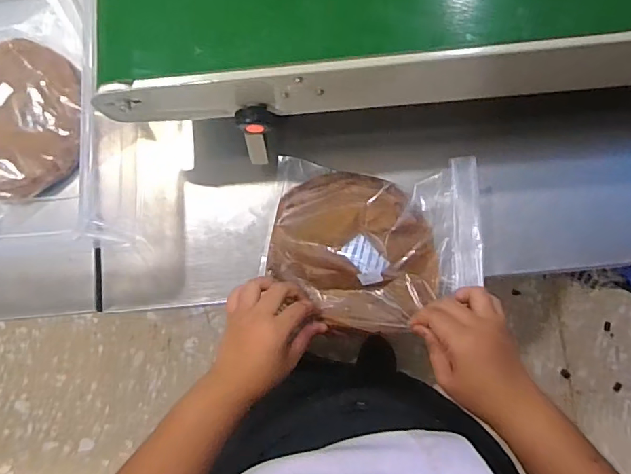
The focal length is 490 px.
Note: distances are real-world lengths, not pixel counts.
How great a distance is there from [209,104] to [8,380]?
1.20 metres

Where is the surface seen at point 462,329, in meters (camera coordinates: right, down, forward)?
(0.121, 0.076, 0.399)

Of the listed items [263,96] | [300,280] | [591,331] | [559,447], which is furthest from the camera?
[591,331]

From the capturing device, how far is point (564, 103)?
54.6cm

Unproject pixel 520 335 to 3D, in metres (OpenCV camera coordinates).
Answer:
(0.530, 0.254, 1.257)

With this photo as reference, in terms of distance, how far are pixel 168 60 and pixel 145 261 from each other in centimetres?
22.3

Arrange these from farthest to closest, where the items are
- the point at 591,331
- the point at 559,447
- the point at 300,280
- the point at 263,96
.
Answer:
the point at 591,331 > the point at 300,280 > the point at 263,96 > the point at 559,447

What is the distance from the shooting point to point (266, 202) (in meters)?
0.54

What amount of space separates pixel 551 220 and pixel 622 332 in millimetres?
901

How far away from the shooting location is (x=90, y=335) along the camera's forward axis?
4.227 feet

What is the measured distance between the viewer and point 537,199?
522 millimetres

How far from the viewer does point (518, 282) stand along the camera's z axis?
1.26 meters

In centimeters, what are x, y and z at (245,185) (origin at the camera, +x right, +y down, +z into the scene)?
(-7.8, -5.7, 54.1)

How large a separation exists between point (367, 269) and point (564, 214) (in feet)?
0.73

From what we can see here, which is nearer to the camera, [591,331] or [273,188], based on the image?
[273,188]

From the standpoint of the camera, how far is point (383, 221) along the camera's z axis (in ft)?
1.64

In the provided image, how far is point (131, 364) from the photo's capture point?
1.27 meters

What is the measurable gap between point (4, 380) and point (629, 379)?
1.61m

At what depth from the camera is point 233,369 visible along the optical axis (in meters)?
0.43

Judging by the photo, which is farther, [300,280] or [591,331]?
[591,331]

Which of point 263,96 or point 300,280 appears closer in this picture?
point 263,96

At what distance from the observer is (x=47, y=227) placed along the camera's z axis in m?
0.56

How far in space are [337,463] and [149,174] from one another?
376 mm
